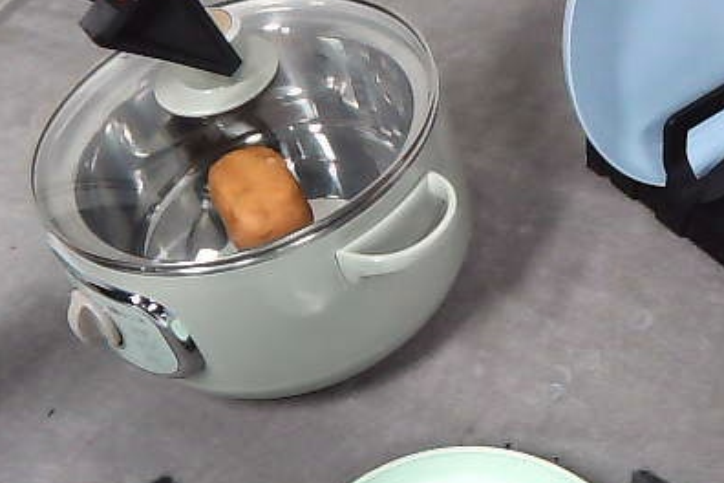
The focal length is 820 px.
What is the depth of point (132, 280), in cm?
41.9
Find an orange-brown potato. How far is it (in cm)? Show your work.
Location: (256, 196)
Edges: (219, 211), (293, 176)
Size in the image = √((293 − 219)² + (211 − 176)²) = 82 px
Physical size ≈ 4.9 cm
Depth = focal length × physical size / size in the image = 820 × 4.9 / 82 = 49.0 cm
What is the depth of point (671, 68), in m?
0.53
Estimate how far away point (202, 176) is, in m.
0.55
